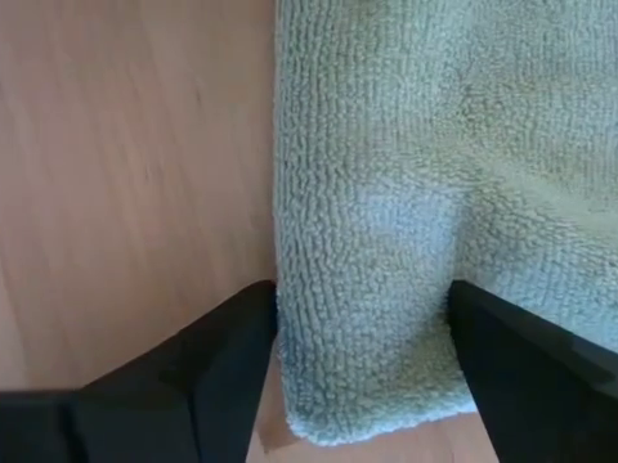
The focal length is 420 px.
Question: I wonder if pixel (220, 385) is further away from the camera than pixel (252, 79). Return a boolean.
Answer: False

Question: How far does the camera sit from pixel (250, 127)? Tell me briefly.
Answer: Looks like 4.2 inches.

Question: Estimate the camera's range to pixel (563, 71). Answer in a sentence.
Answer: It's roughly 4.5 inches from the lens.

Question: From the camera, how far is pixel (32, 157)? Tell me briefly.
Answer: About 3.9 inches.

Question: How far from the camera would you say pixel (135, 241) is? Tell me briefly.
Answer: Approximately 4.0 inches.

